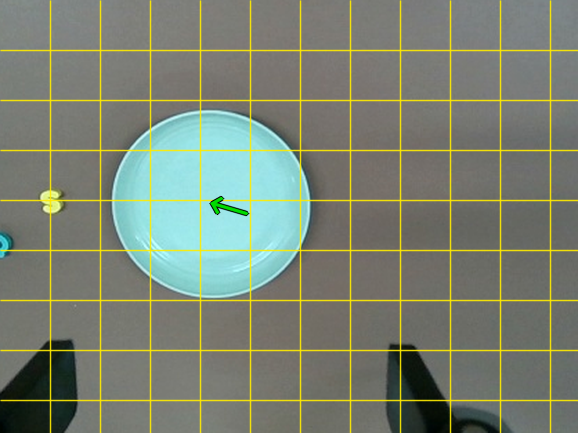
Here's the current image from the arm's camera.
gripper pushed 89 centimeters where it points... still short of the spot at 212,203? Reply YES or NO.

NO

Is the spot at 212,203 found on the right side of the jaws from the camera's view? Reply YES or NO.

NO

